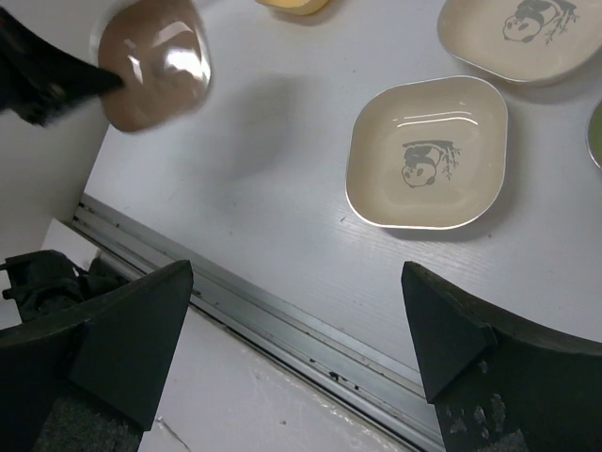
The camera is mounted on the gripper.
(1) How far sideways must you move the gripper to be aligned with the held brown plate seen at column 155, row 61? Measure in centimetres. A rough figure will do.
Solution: I'd say 16 cm left.
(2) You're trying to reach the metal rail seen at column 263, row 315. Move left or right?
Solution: Going by the photo, left.
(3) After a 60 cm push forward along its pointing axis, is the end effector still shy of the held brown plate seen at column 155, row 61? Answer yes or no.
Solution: No.
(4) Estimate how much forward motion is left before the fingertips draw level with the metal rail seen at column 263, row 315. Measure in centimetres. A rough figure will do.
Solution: Something like 11 cm.
